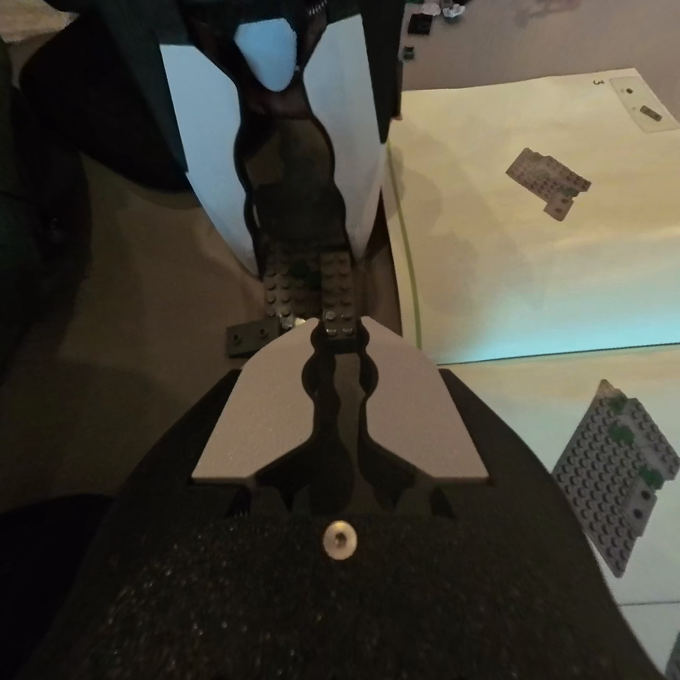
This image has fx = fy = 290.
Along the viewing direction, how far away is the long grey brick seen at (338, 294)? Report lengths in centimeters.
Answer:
14.9 cm
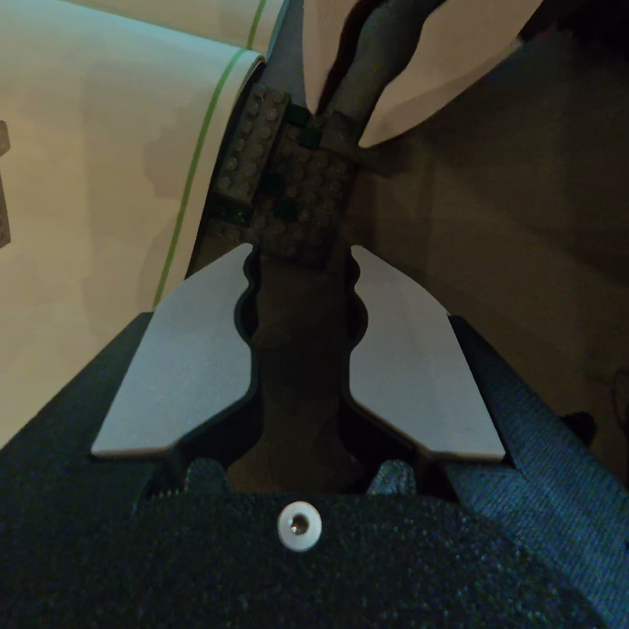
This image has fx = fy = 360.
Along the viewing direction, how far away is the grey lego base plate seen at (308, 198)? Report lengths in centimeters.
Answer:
14.6 cm
